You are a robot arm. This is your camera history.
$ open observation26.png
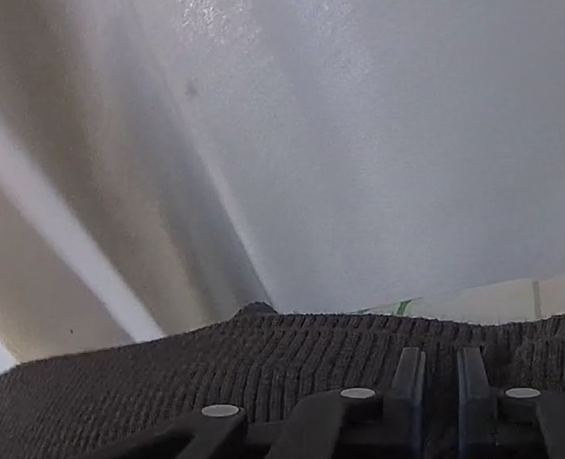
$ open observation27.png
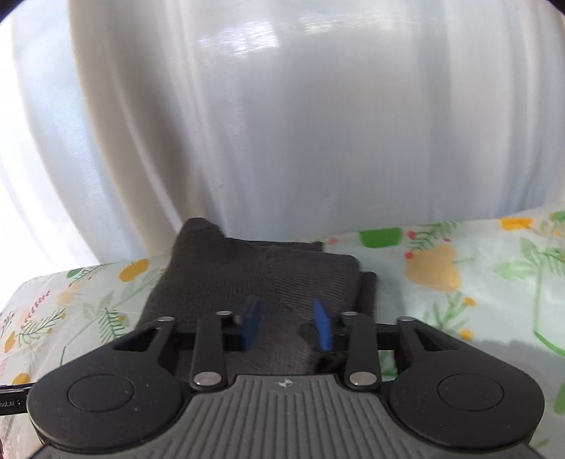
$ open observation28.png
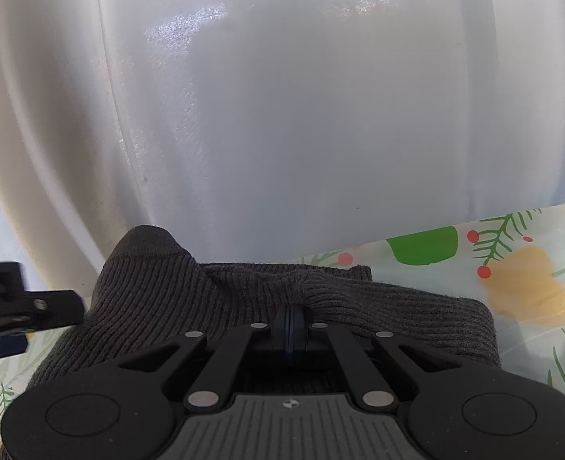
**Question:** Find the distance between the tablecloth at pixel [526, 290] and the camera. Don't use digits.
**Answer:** Six inches

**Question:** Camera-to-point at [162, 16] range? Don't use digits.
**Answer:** Seven inches

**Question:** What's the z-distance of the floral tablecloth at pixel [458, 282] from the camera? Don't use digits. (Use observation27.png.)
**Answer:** Eight inches

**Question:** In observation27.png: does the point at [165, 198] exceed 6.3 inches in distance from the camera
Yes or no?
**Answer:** Yes

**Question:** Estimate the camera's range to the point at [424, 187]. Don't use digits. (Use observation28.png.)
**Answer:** Eleven inches

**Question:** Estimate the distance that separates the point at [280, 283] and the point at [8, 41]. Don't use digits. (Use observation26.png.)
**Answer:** Six inches

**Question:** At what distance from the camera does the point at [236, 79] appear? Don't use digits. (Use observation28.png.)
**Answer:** Eight inches

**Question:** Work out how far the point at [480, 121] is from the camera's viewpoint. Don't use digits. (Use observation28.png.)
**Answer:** Nine inches

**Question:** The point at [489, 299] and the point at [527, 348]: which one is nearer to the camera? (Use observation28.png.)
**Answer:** The point at [527, 348]

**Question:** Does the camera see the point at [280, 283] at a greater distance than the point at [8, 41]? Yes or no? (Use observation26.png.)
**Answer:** Yes

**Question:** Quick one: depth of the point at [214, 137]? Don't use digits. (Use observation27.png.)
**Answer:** Thirteen inches

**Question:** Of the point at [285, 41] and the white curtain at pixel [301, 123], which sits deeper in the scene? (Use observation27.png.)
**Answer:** The white curtain at pixel [301, 123]

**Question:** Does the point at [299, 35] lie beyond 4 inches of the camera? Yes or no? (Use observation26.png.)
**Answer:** Yes

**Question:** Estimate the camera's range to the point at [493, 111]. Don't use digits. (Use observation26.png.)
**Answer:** Eight inches

